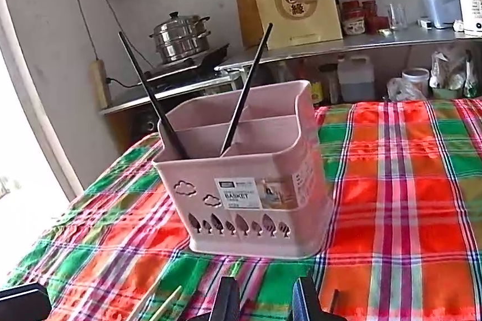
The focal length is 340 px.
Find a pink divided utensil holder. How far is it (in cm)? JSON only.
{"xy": [260, 199], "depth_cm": 29.5}
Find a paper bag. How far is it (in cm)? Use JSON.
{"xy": [294, 0], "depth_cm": 117.9}
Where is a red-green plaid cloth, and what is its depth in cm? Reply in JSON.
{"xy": [465, 252], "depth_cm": 25.7}
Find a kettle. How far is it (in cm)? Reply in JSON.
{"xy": [481, 8], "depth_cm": 83.2}
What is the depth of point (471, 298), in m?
0.220
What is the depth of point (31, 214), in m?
2.471
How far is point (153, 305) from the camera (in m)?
0.311
